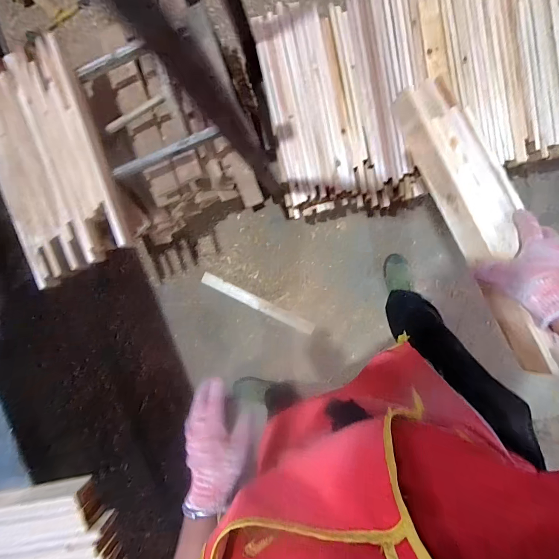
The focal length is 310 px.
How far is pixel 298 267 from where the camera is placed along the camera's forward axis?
50.22 inches

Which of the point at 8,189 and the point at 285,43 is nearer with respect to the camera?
the point at 8,189

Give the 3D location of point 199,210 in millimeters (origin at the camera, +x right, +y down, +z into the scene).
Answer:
(-273, -234, 1037)

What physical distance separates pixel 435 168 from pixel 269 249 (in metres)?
0.836

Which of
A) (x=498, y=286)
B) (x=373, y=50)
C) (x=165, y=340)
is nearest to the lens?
(x=498, y=286)

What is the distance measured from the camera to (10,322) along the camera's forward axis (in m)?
0.911

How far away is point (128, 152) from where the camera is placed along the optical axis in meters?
0.968

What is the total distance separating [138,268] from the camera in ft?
4.837

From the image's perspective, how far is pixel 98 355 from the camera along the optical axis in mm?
1428

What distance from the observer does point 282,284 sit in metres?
1.290

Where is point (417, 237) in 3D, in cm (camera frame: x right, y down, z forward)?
(55.0, -16.9, 121.5)

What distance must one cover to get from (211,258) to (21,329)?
68.1cm

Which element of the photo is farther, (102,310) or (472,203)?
(102,310)

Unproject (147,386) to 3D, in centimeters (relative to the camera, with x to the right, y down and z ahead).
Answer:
(-65.1, 52.9, 150.5)

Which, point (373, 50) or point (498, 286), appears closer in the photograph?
point (498, 286)

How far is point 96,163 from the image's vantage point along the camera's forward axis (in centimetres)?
72.8

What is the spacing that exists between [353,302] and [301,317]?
0.748 feet

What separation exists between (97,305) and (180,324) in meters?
0.367

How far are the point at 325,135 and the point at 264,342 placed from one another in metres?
0.859

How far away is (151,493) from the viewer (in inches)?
59.51

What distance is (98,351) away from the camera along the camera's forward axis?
141.2 cm

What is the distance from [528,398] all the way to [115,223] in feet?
5.408

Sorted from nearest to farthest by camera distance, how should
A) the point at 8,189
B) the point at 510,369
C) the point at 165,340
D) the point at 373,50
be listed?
the point at 8,189 → the point at 373,50 → the point at 510,369 → the point at 165,340
